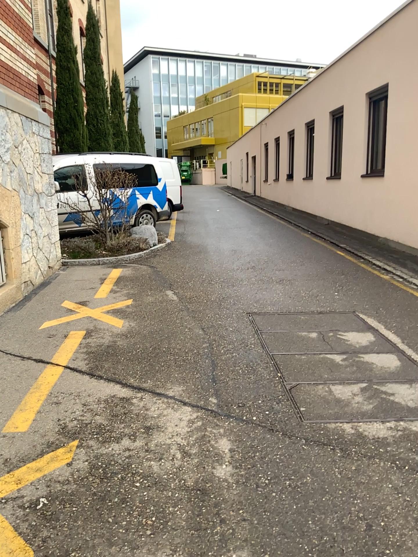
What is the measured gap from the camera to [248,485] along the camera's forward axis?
2258 millimetres

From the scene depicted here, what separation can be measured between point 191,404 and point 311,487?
1006 mm

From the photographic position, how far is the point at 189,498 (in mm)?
2166

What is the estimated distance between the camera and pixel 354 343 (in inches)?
160

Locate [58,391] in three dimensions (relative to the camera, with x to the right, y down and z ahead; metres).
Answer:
(-1.02, 0.82, 3.17)

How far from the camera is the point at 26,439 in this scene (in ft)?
8.57

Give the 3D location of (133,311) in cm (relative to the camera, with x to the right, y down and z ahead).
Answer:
(-80, 41, 491)

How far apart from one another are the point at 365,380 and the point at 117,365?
1874mm

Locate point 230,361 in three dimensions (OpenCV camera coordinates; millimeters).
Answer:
(183, 716, 3736)

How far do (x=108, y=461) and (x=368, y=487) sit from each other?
1.31 metres

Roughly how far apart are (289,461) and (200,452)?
0.48 metres

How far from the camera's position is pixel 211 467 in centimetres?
239

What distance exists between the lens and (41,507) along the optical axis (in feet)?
6.95

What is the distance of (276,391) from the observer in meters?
3.23

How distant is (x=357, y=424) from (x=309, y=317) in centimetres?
197

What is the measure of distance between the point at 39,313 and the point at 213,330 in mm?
1878

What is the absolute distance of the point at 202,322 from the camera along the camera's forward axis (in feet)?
15.2

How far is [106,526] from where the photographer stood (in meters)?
1.99
